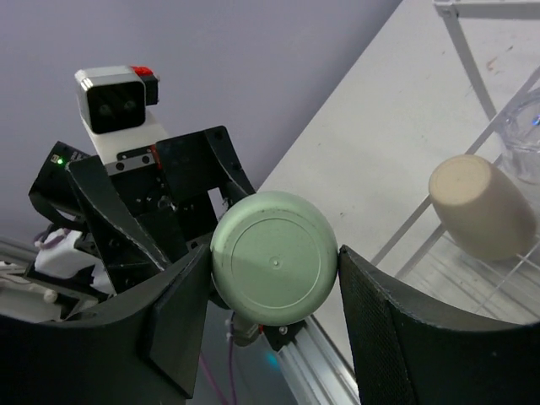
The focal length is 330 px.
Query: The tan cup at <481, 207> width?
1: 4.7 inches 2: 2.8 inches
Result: 2
